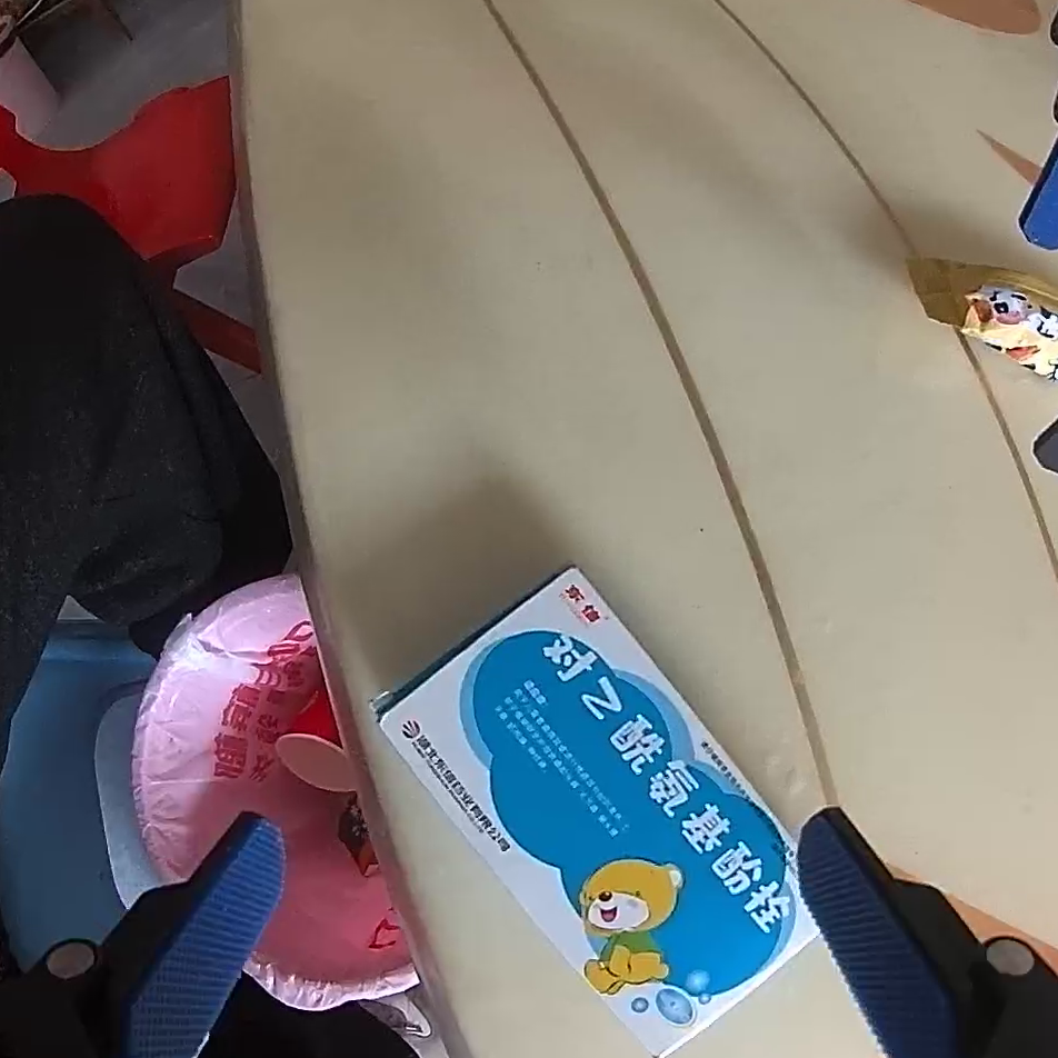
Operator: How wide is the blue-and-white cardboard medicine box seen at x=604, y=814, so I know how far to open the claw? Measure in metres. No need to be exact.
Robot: 0.06 meters
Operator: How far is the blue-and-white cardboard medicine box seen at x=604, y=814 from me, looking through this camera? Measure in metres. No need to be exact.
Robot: 0.15 meters
